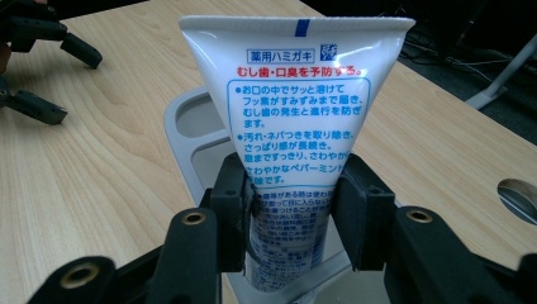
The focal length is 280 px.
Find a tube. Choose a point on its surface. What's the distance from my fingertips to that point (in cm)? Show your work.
Where the fingertips would meet: at (289, 167), depth ~ 11.2 cm
Tube: at (295, 71), depth ~ 7.5 cm
Ahead = object depth - fingertip depth = 7.5 - 11.2 = -3.7 cm
Right of the fingertips ~ -0.1 cm
Down from the fingertips ~ -2.8 cm
Straight-line distance = sqrt(ahead**2 + right**2 + down**2) = sqrt((-3.7)**2 + (-0.1)**2 + (-2.8)**2) = 4.6 cm
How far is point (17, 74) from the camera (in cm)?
31.9
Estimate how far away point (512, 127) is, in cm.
121.0
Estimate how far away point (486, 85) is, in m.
1.367
